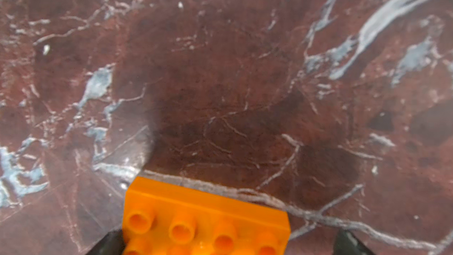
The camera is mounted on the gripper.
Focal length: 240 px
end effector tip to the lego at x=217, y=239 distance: 7 mm
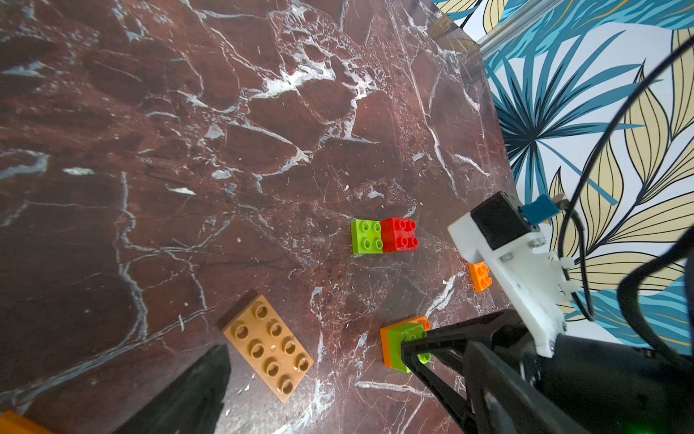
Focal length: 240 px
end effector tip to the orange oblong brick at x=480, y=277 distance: 335 mm
